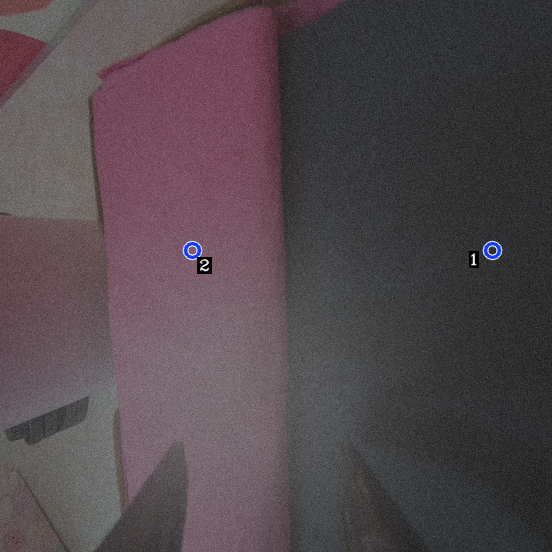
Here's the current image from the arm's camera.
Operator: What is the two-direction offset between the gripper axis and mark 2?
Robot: 25 mm to the left, 42 mm up
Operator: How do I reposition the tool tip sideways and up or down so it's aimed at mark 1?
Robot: 56 mm to the right, 59 mm up
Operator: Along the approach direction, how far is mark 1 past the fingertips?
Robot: 10 mm
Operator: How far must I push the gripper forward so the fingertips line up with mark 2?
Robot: 52 mm
